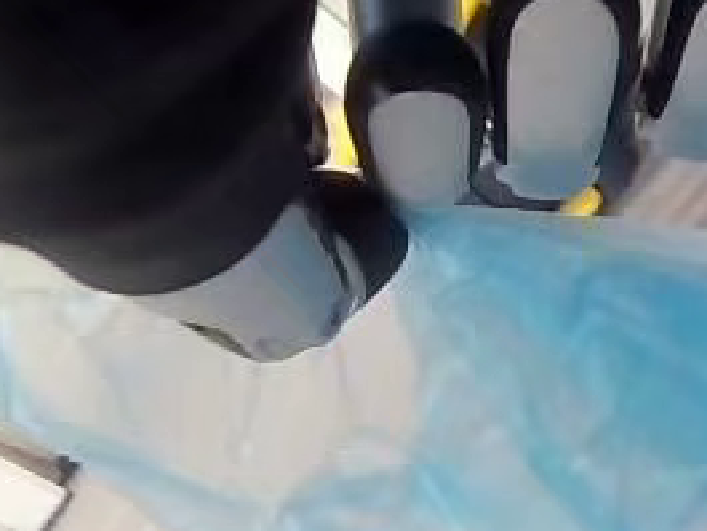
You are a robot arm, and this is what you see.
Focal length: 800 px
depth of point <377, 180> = 105 millimetres.
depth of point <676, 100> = 98 millimetres.
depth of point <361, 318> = 133 millimetres.
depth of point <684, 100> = 98 millimetres.
